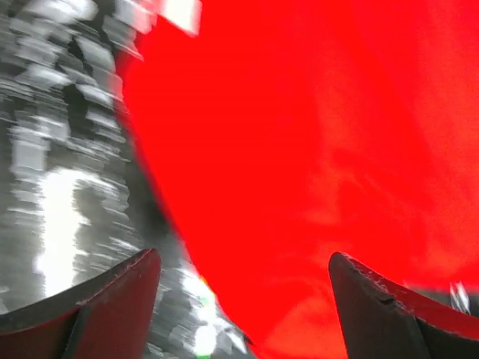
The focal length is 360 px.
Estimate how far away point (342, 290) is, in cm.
13.7
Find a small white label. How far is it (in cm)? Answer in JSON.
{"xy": [181, 7], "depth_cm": 28.6}
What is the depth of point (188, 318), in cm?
31.6
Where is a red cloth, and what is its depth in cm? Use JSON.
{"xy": [364, 126], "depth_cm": 34.8}
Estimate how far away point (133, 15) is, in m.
0.279
